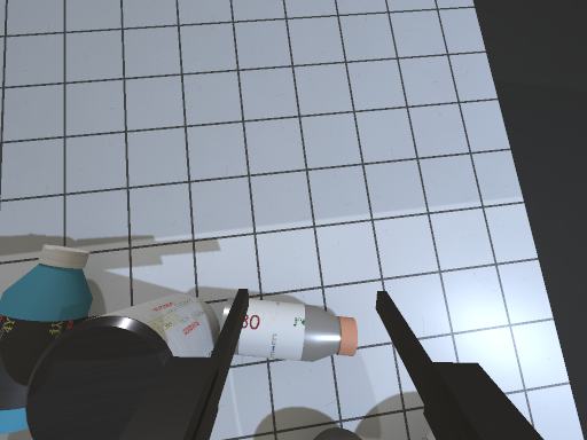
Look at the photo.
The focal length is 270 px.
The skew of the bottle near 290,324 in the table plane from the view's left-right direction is 6°.
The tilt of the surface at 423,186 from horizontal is 0°.
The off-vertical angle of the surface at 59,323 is 33°.
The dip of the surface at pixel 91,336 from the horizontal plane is 0°.
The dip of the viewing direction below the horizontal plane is 81°.
